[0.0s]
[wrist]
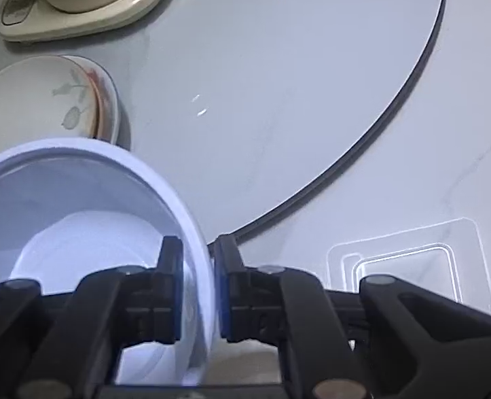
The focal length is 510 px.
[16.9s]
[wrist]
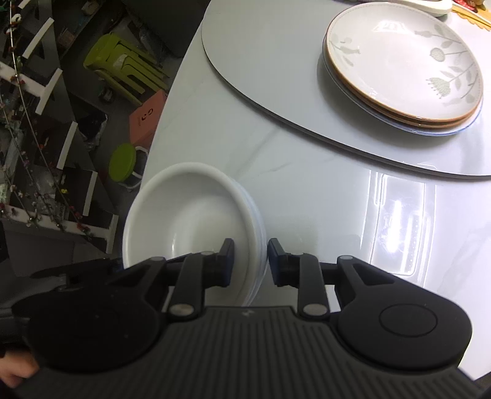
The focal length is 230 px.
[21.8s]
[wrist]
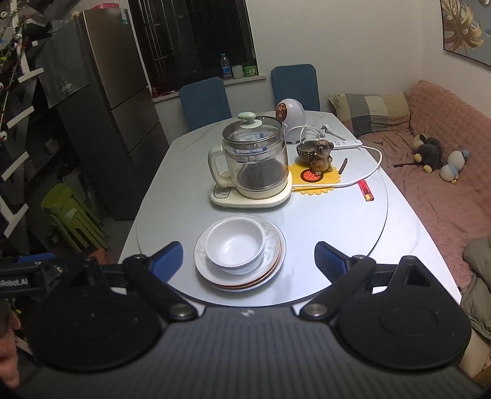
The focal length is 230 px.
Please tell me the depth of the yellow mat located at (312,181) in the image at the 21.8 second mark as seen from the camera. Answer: 66.8 centimeters
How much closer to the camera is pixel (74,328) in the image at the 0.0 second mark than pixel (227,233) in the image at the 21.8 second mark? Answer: 43.8 centimeters
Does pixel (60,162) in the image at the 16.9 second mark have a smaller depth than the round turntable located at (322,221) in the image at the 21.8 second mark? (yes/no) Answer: No
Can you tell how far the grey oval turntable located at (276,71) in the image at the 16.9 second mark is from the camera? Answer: 27.4 centimeters
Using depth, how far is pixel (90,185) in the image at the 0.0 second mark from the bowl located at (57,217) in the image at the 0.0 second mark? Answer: 2.2 centimeters
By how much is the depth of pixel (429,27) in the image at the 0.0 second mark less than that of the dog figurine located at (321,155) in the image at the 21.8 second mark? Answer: 23.9 centimeters
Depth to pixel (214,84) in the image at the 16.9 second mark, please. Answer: 33.8 centimeters
